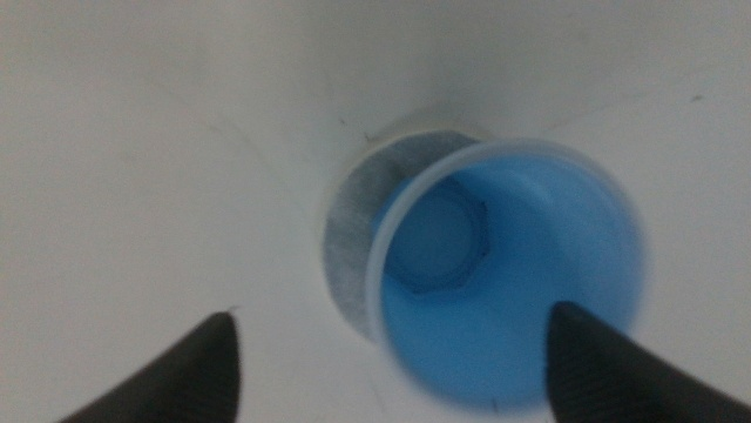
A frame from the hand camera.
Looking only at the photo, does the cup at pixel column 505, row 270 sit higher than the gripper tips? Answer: yes
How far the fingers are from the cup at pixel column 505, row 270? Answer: ~9.6cm
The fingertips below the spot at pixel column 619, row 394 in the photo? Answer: no
